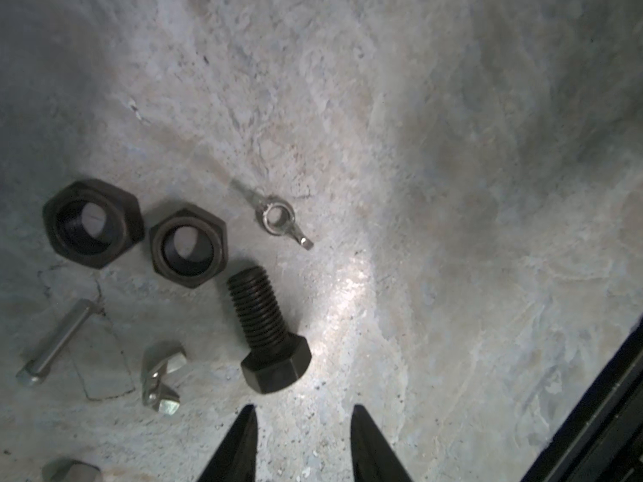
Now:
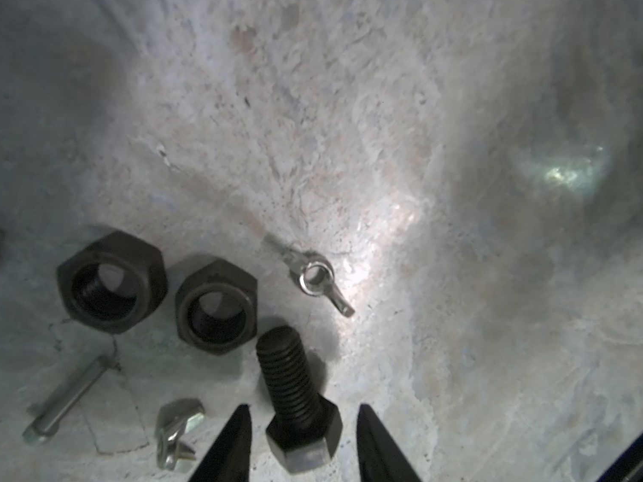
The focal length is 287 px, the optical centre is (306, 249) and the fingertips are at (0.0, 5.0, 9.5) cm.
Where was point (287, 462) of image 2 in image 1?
[259, 384]
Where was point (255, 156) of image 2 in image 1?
[216, 108]
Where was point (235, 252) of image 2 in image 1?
[204, 197]
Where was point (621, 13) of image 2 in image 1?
out of view
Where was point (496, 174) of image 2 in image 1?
[434, 120]
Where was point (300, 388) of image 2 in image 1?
[268, 315]
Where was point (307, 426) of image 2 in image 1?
[276, 352]
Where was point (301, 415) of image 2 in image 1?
[270, 341]
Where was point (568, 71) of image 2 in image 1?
[487, 25]
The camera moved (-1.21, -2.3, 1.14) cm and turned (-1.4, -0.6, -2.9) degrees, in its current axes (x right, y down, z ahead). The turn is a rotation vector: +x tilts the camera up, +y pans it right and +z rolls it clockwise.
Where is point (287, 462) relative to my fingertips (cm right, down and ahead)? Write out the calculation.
Same point in image 1: (259, 384)
Lens distortion: small
With the camera's turn undone = (259, 384) rotated by (1.4, 0.6, 2.9) degrees = (256, 373)
Shift in y = 373 - 462 = -89 px
Pixels from centre = 373 - 249 = 124 px
Depth = (focal length · move down - pixels from centre · move ahead) / shift = (287 · (-2.3) - 124 · 1.14) / (-89) = (-660.1 - 141.36) / (-89) = -801.46 / (-89) = 9.0 cm
Right of the camera ≈ -0.6 cm
Down from the camera ≈ 6.3 cm
Offset = (right, down, depth) - fingertips = (-0.6, 6.3, 9.0) - (0.0, 5.0, 9.5) = (-0.6, 1.3, -0.5) cm
Between the fingers? yes
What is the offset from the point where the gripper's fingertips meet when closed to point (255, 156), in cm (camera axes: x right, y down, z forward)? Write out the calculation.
Same point in image 1: (216, 108)
Lens distortion: small
With the camera's turn undone = (216, 108) rotated by (1.4, 0.6, 2.9) degrees = (226, 95)
Shift in y = 95 - 156 = -61 px
Pixels from centre = 95 - 249 = -154 px
Depth = (focal length · move down - pixels from centre · move ahead) / shift = (287 · (-2.3) - (-154) · 1.14) / (-61) = (-660.1 - (-175.56)) / (-61) = -484.54 / (-61) = 7.9 cm
Right of the camera ≈ -1.4 cm
Down from the camera ≈ -2.4 cm
Offset = (right, down, depth) - fingertips = (-1.4, -2.4, 7.9) - (0.0, 5.0, 9.5) = (-1.4, -7.4, -1.6) cm
Between the fingers? no
